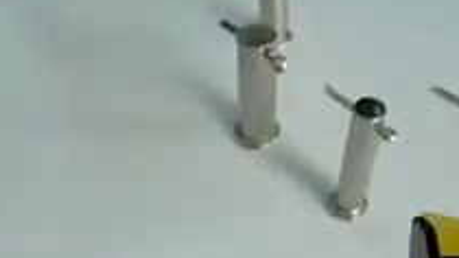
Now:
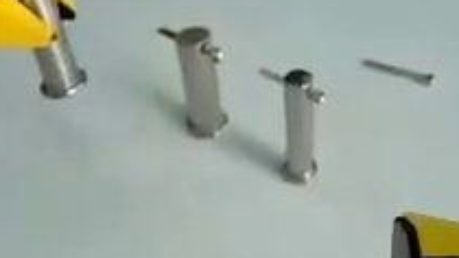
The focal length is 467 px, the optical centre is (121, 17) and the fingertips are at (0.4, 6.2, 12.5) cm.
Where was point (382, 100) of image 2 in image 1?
[449, 135]
